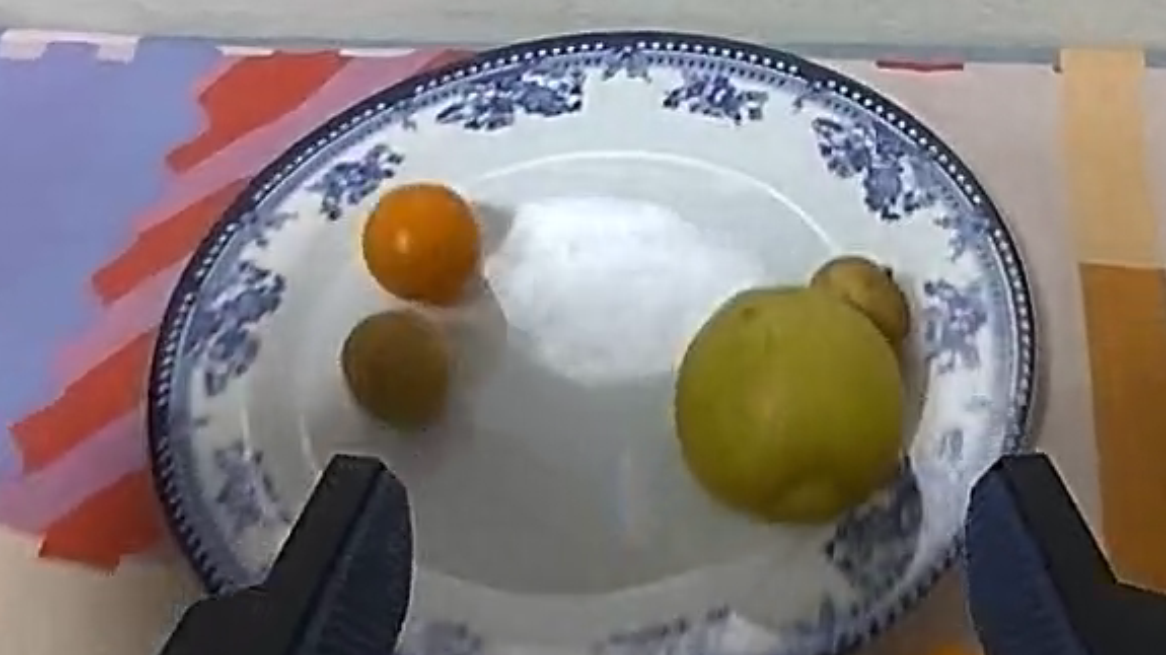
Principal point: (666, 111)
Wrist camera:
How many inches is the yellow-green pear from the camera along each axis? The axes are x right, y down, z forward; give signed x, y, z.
(0.8, 2.0, 9.7)
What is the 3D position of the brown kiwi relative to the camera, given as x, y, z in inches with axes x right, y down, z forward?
(-2.7, 2.1, 11.2)
